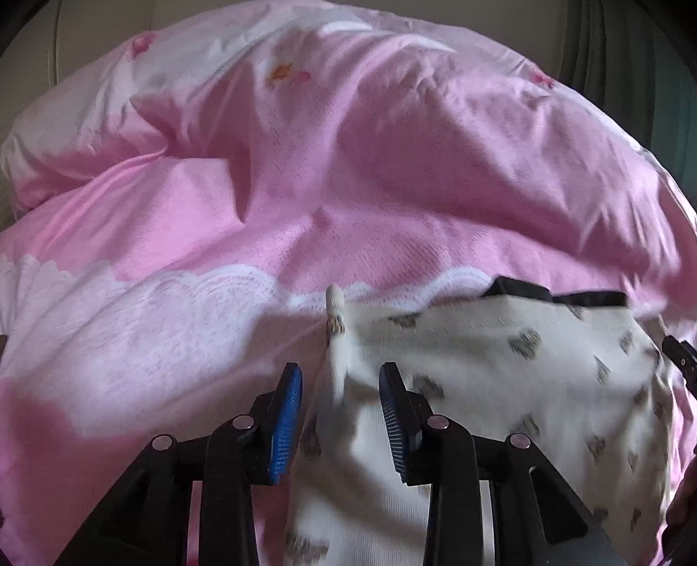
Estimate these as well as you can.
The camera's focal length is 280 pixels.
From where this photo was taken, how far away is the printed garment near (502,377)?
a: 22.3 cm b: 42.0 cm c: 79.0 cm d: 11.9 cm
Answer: d
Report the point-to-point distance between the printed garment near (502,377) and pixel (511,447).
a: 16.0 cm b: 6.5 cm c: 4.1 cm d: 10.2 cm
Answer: b
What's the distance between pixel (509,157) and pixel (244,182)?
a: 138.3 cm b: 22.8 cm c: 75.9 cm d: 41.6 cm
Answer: b
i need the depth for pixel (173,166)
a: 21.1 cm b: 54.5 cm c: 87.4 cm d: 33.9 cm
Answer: a
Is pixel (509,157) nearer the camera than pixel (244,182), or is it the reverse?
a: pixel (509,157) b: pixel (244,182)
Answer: a
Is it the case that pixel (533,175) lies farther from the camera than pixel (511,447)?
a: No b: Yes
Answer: b
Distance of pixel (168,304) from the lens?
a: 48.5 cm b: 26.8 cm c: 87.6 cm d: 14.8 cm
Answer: d
